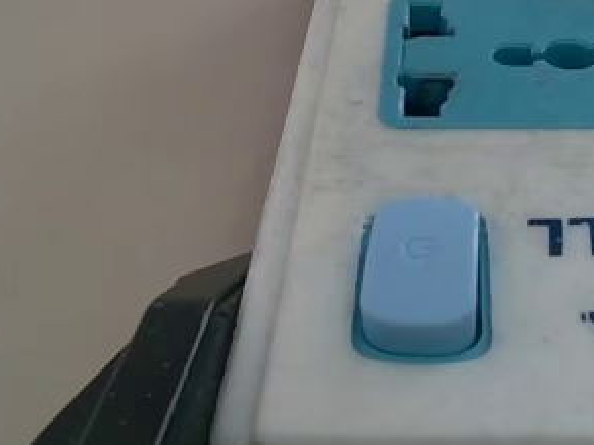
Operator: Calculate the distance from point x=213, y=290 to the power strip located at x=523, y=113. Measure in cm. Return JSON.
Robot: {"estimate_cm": 4.3}
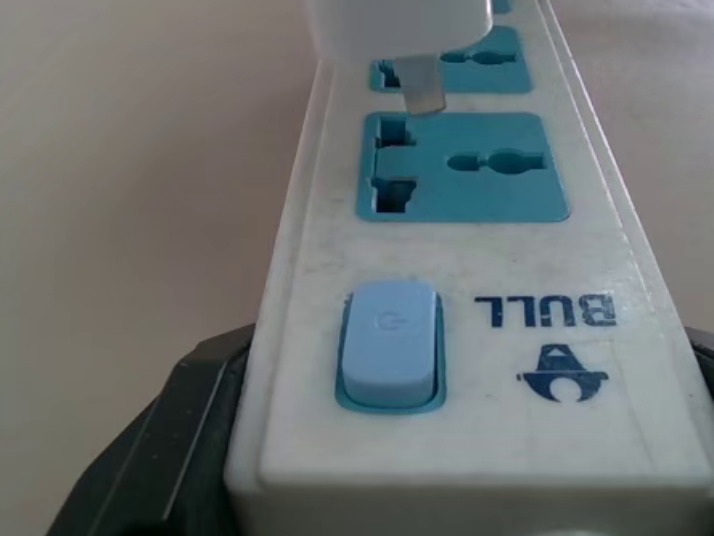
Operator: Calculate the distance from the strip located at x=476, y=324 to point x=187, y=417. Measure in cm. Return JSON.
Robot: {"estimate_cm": 3.7}
